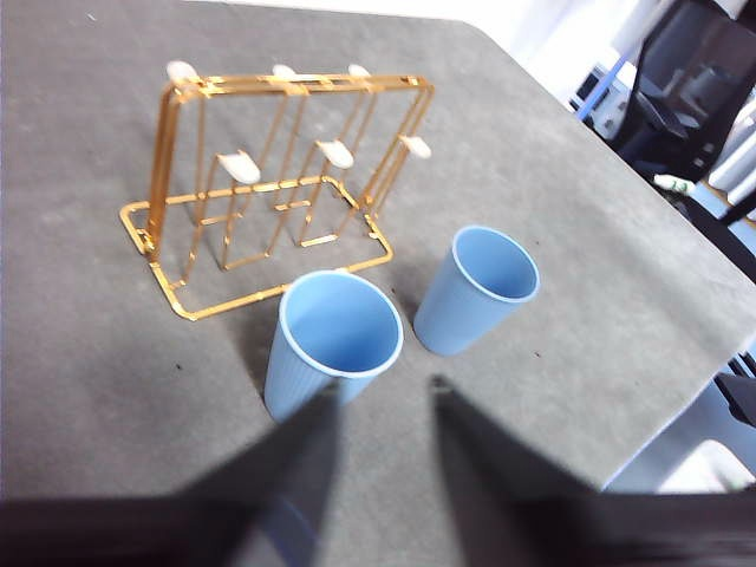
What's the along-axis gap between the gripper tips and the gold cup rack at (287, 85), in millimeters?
~274 mm
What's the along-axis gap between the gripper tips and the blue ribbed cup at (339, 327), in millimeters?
~255 mm
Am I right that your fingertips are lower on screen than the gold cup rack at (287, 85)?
yes
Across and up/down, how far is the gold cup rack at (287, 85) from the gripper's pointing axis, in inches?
2.6 in left and 2.8 in up
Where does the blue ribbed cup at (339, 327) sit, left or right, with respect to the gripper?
left
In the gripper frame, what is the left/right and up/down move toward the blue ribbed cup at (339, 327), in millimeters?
36 mm left and 102 mm down
